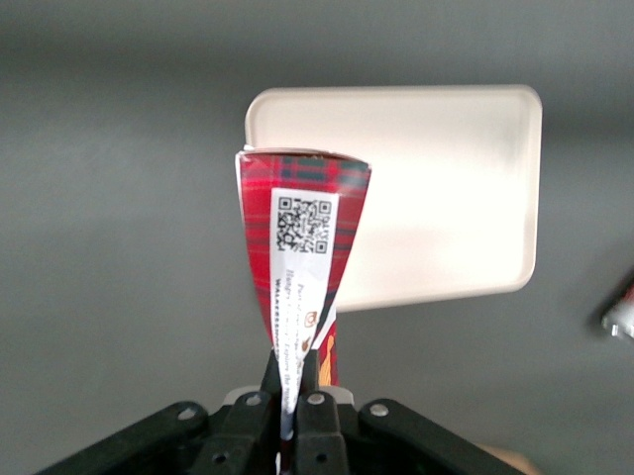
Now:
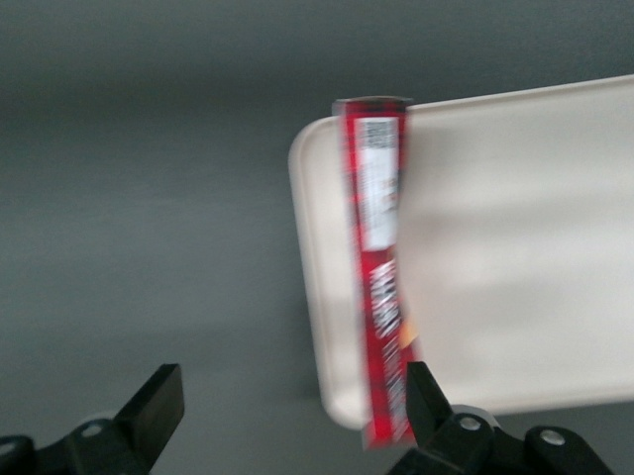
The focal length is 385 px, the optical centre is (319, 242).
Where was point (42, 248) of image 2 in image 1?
[34, 168]
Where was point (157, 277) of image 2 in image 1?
[134, 197]
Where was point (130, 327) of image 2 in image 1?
[108, 236]
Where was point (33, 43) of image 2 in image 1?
out of view
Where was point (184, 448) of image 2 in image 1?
[148, 334]
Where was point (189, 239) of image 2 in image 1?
[162, 170]
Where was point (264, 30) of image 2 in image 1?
[229, 20]
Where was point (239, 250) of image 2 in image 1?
[201, 181]
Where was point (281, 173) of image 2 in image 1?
[236, 126]
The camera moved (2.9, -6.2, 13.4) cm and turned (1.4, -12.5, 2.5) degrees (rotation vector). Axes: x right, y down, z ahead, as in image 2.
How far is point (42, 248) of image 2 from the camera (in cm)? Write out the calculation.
Match in image 1: (34, 168)
Lens distortion: small
With the camera's turn undone = (34, 168) rotated by (-1.4, 12.5, -2.5) degrees = (146, 195)
Disparity in x = 146 − 42 = 104 px
Pixels from centre = 146 − 319 = -173 px
Depth = (focal length × move right − pixels from centre × move ahead) / disparity = (385 × 2.9 − (-173) × 13.4) / 104 = (1116.5 − (-2318.2)) / 104 = 3434.7 / 104 = 33.0 cm
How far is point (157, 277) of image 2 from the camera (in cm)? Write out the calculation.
Match in image 1: (134, 197)
Lens distortion: small
With the camera's turn undone = (134, 197) rotated by (-1.4, 12.5, -2.5) degrees = (228, 215)
Disparity in x = 228 − 157 = 71 px
Pixels from centre = 228 − 319 = -91 px
Depth = (focal length × move right − pixels from centre × move ahead) / disparity = (385 × 2.9 − (-91) × 13.4) / 71 = (1116.5 − (-1219.4)) / 71 = 2335.9 / 71 = 32.9 cm
